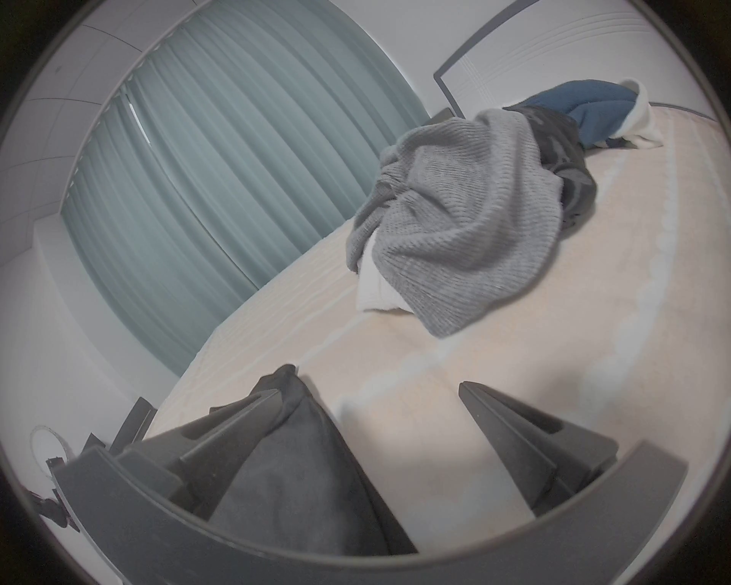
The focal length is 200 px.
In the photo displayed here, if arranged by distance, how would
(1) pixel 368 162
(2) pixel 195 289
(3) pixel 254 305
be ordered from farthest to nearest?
(2) pixel 195 289 → (1) pixel 368 162 → (3) pixel 254 305

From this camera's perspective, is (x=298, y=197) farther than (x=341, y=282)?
Yes

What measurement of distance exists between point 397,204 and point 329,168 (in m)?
1.233

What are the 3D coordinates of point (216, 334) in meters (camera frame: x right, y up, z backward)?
(-0.735, -0.204, -0.825)

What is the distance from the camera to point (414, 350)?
116 millimetres

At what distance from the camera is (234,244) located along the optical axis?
1187 millimetres

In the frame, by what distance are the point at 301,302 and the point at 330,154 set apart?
1.157m

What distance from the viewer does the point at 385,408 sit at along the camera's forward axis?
9.6cm

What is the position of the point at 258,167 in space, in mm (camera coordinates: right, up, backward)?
(-670, 791, -1020)

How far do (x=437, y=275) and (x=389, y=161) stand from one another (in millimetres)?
141

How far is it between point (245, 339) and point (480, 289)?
44.5 centimetres

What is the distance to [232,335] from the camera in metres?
0.518

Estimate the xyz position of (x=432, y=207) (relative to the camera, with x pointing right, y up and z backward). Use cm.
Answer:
(4.5, 5.7, -12.0)

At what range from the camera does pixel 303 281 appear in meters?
0.455

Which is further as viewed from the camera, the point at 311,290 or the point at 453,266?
the point at 311,290

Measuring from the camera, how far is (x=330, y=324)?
0.671 ft

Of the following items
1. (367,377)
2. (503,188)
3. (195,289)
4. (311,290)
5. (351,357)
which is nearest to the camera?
(503,188)

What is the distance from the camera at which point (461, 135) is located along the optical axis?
109 millimetres

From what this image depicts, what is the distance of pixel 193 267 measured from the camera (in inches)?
46.77

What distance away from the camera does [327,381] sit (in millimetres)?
139

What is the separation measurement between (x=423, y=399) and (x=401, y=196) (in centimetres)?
16.3

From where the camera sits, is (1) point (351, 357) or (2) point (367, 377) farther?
(1) point (351, 357)

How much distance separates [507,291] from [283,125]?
1.459m
